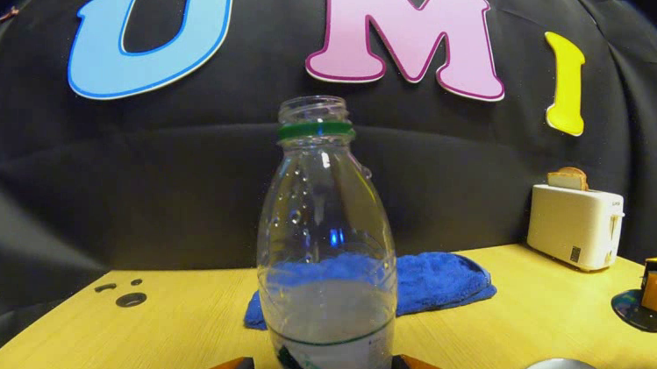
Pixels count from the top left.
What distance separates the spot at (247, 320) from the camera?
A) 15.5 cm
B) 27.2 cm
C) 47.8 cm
B
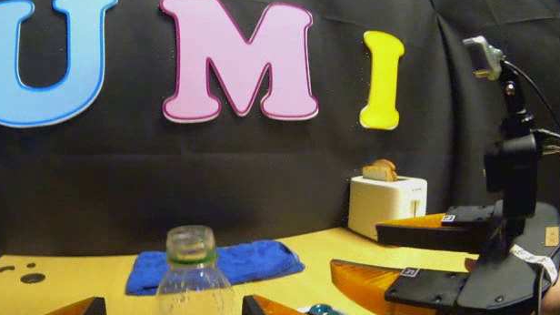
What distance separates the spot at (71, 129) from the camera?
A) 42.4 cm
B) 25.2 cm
A
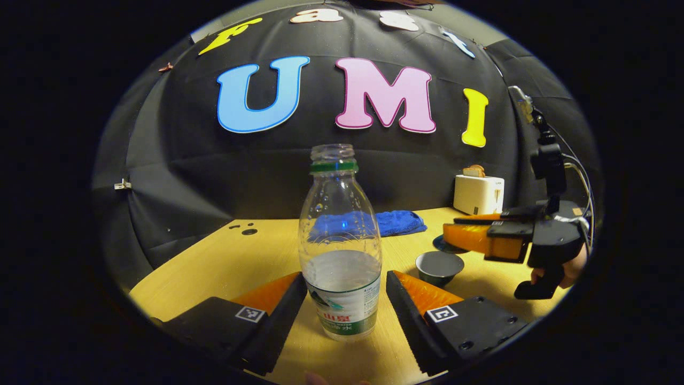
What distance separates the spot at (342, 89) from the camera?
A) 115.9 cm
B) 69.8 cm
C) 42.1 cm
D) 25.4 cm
C
